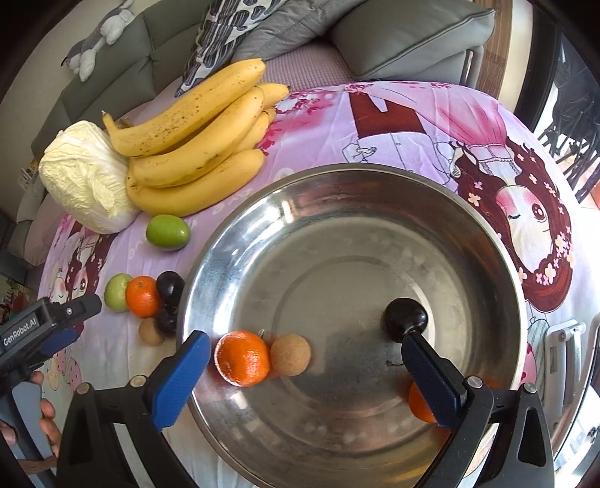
[INFO] line length the dark plum @ (405, 319) to the round brown fruit @ (290, 355): 7 cm
[INFO] point-to-point distance the spot at (327, 315)–the steel bowl @ (375, 210): 9 cm
[INFO] range to the round brown fruit @ (290, 355): 13 cm
[INFO] viewer distance to the dark plum @ (405, 319): 13 cm
[INFO] Euclidean the spot at (122, 269)–the spot at (195, 307): 17 cm
[INFO] distance camera to the spot at (195, 307): 15 cm
